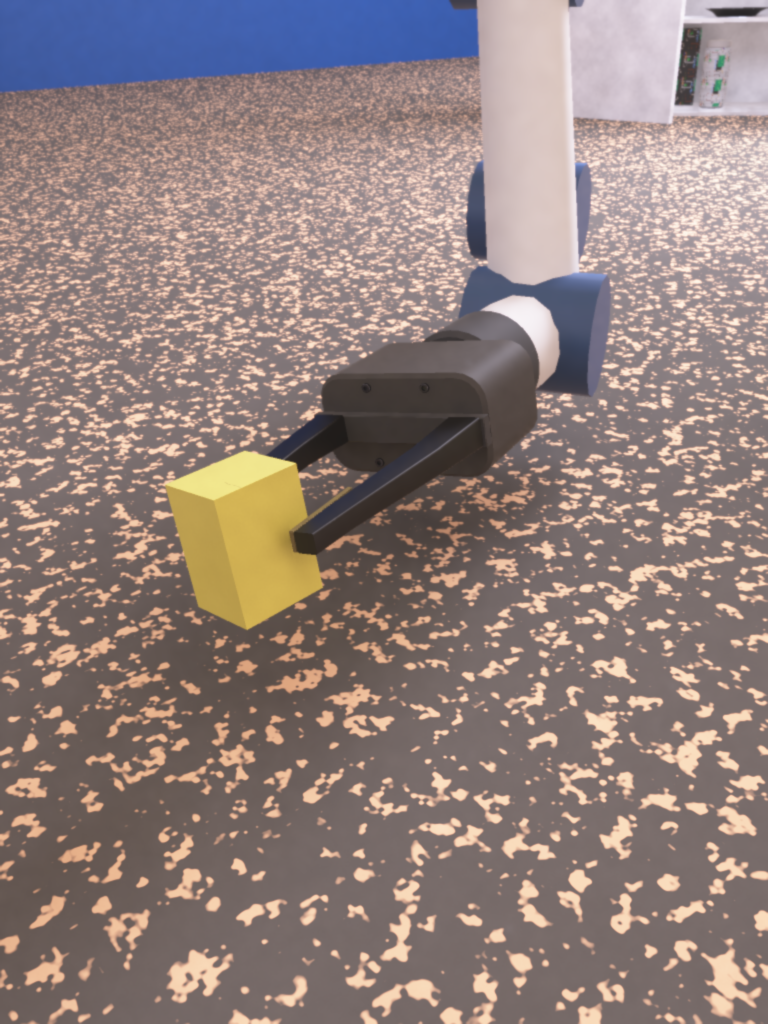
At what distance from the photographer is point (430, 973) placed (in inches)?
12.01

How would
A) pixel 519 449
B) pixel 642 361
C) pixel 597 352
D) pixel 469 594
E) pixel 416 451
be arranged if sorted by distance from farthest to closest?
pixel 642 361, pixel 519 449, pixel 597 352, pixel 469 594, pixel 416 451

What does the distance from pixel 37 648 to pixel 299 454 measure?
0.523ft

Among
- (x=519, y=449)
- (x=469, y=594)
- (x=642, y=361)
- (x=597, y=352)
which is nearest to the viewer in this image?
(x=469, y=594)

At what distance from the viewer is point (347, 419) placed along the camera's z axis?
493mm

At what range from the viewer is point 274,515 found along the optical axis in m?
0.371

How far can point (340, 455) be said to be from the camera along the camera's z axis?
0.514m

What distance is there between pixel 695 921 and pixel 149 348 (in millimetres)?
687

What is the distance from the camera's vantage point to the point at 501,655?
450 mm

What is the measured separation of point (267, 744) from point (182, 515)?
104mm

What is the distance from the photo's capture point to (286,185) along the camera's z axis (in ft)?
5.172

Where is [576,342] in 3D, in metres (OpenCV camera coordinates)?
(0.117, -0.103, 0.578)

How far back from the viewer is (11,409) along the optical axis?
0.737 m

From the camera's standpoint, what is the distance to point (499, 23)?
599 millimetres

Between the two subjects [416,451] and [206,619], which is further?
[206,619]

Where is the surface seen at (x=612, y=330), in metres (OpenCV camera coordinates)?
(0.210, -0.167, 0.871)

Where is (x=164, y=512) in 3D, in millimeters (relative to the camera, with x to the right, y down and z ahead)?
(-135, 0, 583)

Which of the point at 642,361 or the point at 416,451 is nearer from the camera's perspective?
the point at 416,451

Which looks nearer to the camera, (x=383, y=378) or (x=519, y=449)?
(x=383, y=378)

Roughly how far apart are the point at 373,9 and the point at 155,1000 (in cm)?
447.2

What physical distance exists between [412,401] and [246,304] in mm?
544

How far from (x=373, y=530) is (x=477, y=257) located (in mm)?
326

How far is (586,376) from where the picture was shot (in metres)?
0.587
